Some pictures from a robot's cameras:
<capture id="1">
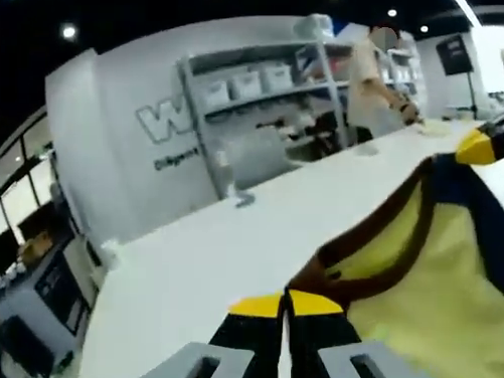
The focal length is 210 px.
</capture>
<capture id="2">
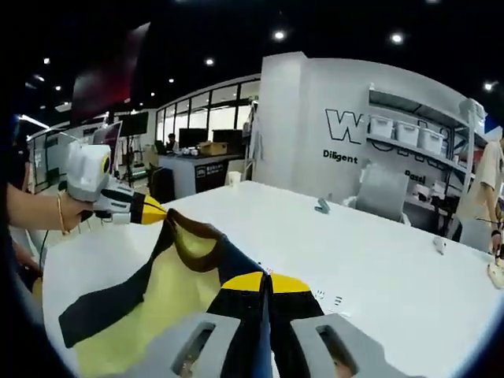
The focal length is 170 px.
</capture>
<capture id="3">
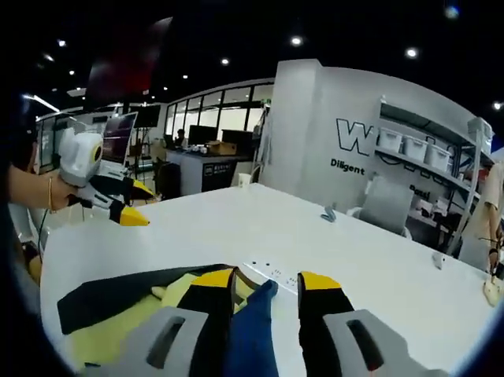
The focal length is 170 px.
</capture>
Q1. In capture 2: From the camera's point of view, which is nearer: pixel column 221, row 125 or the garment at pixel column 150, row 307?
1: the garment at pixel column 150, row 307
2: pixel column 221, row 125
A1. 1: the garment at pixel column 150, row 307

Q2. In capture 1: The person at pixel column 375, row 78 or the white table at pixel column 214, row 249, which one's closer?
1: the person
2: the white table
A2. 2: the white table

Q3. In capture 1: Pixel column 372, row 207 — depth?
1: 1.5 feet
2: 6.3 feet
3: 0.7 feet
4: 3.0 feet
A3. 1: 1.5 feet

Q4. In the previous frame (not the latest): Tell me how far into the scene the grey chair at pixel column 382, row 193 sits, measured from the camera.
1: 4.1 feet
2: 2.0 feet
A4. 1: 4.1 feet

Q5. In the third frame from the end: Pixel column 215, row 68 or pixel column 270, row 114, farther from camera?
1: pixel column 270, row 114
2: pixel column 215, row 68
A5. 1: pixel column 270, row 114

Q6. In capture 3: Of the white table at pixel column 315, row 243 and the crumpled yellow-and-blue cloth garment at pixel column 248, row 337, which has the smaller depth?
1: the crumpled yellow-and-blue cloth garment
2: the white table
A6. 1: the crumpled yellow-and-blue cloth garment

